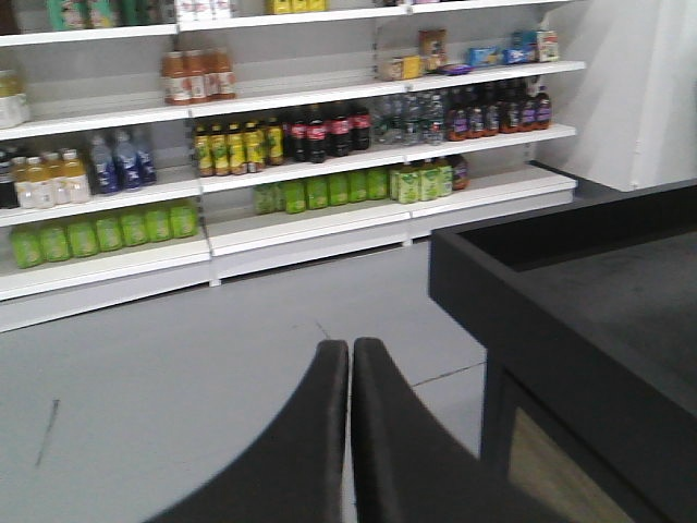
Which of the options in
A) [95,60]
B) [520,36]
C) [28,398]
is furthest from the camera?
[520,36]

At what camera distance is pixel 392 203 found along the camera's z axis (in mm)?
2608

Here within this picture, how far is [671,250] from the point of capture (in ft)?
2.66

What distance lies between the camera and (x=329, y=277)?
2.31 m

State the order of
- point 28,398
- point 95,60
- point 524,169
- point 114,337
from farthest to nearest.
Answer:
point 524,169 → point 95,60 → point 114,337 → point 28,398

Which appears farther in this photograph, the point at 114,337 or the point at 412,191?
the point at 412,191

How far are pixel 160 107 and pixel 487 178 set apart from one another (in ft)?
5.41

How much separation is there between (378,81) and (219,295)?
1231 millimetres

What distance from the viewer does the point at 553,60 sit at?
2690 millimetres

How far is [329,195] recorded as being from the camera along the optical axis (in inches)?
101.73

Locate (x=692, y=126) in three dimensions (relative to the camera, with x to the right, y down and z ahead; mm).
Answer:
(1604, -550, 2502)

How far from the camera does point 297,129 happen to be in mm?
2336

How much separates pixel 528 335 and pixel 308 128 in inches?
74.27

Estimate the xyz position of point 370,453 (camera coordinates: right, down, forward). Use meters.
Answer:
(0.004, 0.031, 0.081)

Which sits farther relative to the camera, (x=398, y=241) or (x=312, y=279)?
(x=398, y=241)

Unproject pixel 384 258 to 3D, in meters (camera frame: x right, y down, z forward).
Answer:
(0.182, 0.060, 2.443)

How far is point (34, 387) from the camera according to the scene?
5.703 ft

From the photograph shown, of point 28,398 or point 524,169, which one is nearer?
point 28,398

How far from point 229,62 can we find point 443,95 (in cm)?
102.4

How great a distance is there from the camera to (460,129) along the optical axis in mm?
2555

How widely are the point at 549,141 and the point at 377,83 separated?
1167 millimetres

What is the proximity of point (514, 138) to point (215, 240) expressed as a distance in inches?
58.03

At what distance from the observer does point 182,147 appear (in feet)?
7.97
